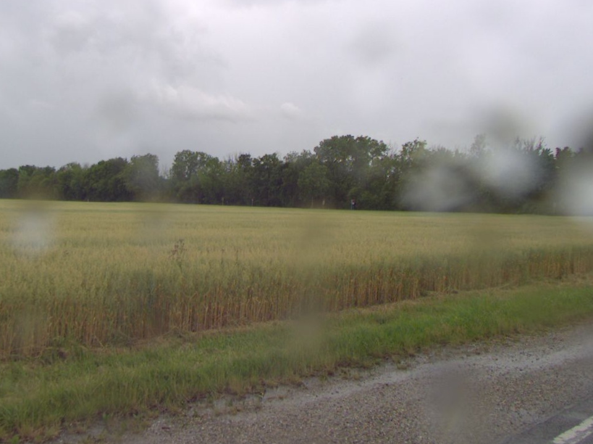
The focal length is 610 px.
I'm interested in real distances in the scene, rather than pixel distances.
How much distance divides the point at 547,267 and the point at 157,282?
44.1 ft

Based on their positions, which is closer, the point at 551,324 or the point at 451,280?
the point at 551,324

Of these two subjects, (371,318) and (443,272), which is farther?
(443,272)

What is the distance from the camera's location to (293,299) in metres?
10.5

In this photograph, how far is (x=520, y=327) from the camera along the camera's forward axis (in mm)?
8844

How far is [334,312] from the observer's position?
1067cm

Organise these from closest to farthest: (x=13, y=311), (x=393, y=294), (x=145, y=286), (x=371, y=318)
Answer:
(x=13, y=311) → (x=145, y=286) → (x=371, y=318) → (x=393, y=294)

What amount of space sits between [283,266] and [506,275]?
8065 mm

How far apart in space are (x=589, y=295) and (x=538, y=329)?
10.7ft

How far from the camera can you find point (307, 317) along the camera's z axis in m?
10.0

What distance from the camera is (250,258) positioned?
1054cm

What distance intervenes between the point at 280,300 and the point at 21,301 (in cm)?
444

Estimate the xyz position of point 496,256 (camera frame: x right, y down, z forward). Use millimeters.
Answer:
(4772, 819, 16163)

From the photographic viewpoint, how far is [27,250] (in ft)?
31.9

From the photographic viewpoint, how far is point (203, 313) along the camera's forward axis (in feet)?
29.3

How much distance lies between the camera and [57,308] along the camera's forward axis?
725 centimetres

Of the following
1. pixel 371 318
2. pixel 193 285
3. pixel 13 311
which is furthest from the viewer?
pixel 371 318

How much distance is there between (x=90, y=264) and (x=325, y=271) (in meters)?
4.18

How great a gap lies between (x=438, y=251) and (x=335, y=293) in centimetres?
395

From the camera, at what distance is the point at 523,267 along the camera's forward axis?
1711cm

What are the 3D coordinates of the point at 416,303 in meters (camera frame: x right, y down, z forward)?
(2.08, 1.40, 11.53)

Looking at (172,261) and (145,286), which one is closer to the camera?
(145,286)

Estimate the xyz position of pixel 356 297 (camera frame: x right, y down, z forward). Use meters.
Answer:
(1.07, 1.37, 11.99)
